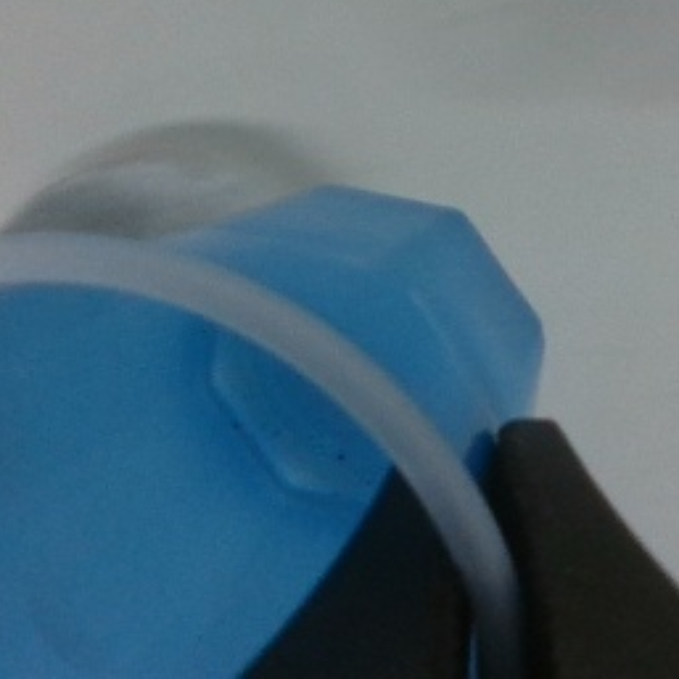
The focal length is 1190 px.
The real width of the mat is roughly 2 cm.
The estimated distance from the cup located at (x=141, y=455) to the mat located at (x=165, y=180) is 7 cm.
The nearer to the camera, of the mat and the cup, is the cup.
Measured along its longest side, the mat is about 6 cm.
